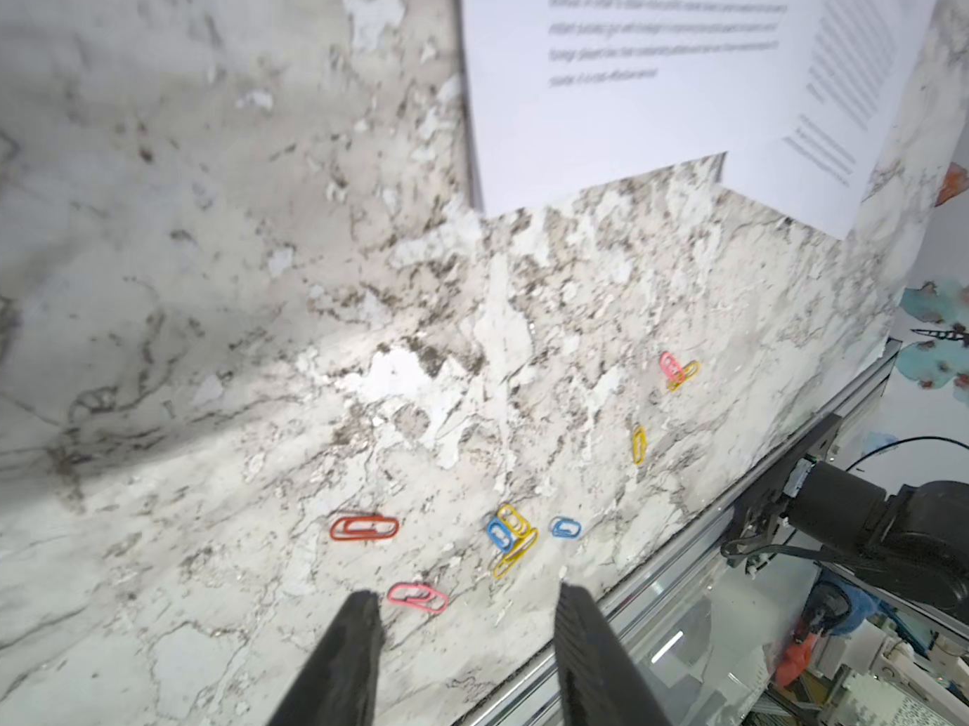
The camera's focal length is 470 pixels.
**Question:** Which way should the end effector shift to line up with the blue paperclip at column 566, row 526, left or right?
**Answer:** right

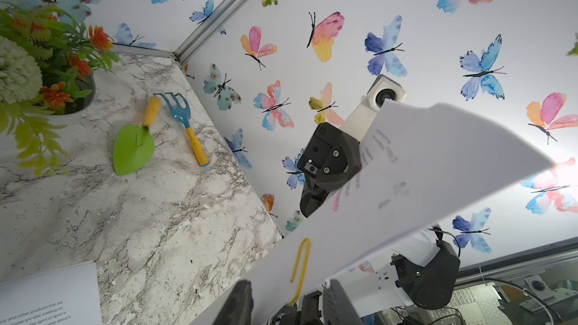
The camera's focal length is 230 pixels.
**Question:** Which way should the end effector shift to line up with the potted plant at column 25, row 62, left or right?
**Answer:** left

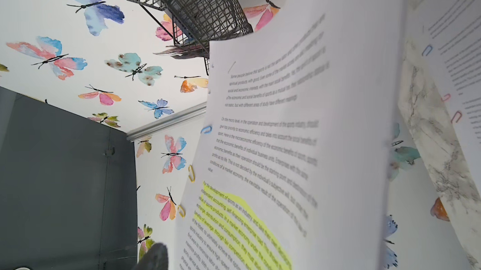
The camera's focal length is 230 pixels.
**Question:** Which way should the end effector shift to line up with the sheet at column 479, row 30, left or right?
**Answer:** right

